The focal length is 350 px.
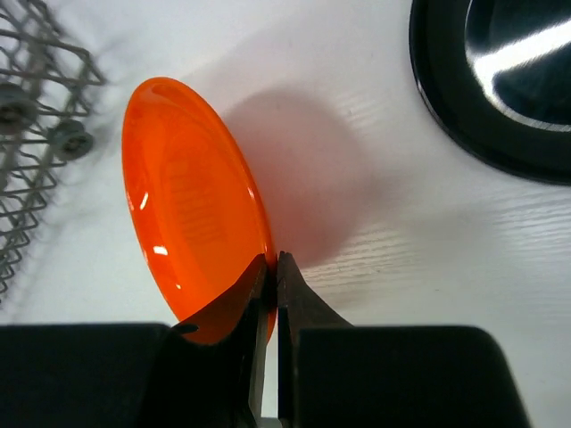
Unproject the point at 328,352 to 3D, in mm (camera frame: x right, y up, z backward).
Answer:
(4, -13, -33)

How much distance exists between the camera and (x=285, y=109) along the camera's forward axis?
0.228 meters

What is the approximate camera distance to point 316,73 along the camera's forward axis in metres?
0.215

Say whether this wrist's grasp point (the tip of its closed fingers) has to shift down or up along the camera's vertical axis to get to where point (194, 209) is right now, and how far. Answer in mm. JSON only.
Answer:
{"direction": "up", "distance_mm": 24}

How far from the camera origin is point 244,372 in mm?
49

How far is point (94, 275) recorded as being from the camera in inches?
13.58

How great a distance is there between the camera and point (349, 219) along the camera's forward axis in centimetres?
22.7

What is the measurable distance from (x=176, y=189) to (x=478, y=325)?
20.1cm

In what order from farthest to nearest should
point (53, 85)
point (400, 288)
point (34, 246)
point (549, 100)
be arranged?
point (34, 246) → point (53, 85) → point (400, 288) → point (549, 100)

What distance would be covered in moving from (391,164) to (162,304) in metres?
0.230

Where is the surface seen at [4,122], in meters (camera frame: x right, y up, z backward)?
(-0.175, 0.059, -0.216)

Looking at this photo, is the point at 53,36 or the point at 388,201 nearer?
the point at 388,201

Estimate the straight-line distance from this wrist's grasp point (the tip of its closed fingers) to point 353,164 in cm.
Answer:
9.8

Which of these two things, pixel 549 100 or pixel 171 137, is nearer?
pixel 549 100

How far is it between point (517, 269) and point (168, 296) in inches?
8.48

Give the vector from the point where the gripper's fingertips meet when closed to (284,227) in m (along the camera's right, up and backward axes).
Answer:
(0.003, 0.011, -0.098)

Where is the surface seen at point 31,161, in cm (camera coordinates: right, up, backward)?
(-25.2, 5.4, -34.4)

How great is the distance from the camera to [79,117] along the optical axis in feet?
0.984

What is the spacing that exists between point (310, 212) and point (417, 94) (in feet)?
0.315

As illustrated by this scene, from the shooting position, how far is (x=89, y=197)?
1.059 feet

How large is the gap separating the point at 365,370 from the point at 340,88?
20.3 cm

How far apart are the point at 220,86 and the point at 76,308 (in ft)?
0.938

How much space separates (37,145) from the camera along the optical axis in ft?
1.100

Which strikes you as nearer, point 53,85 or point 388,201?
point 388,201

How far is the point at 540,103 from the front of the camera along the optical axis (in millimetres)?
168

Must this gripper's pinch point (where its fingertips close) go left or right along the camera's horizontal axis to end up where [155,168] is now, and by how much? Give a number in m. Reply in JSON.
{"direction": "left", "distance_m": 0.077}

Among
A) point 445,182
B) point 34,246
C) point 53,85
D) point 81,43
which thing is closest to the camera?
point 445,182
